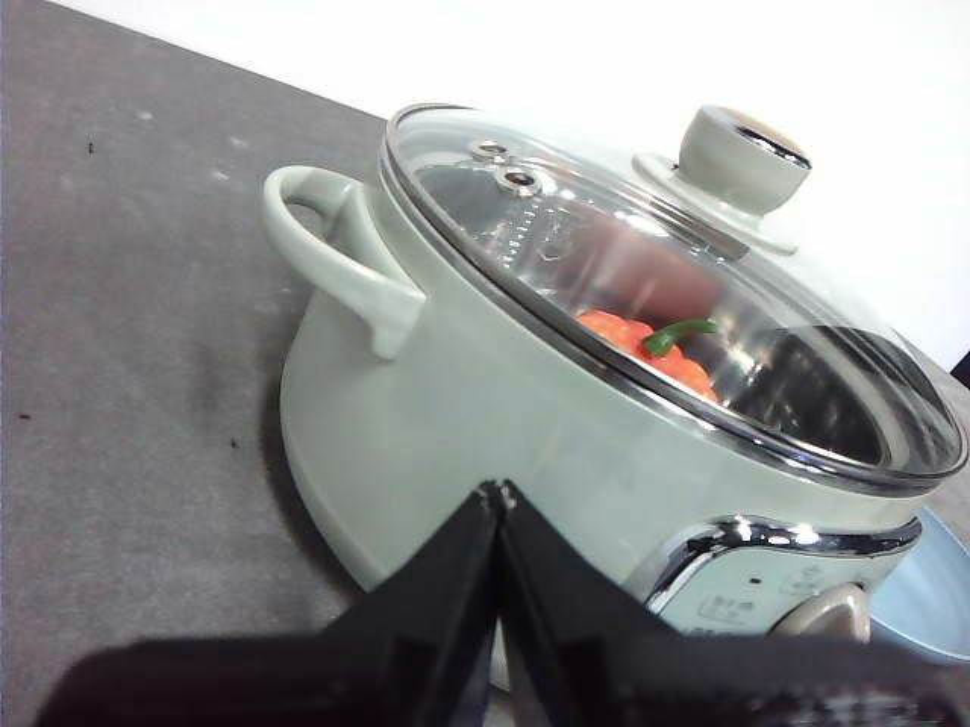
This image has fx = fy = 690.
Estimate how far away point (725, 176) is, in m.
0.237
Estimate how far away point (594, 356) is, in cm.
17.3
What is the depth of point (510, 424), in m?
0.186
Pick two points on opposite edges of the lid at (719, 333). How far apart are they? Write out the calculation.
Actual size ≈ 21.8 cm
Opposite edges: (394, 119), (937, 477)
Size in the image = √((937 - 394)² + (477 - 119)²) = 650 px
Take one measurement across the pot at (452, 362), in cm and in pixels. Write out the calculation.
Actual size ≈ 26.2 cm
Opposite edges: (286, 367), (921, 371)
Size in the image = √((921 - 286)² + (371 - 367)²) = 635 px
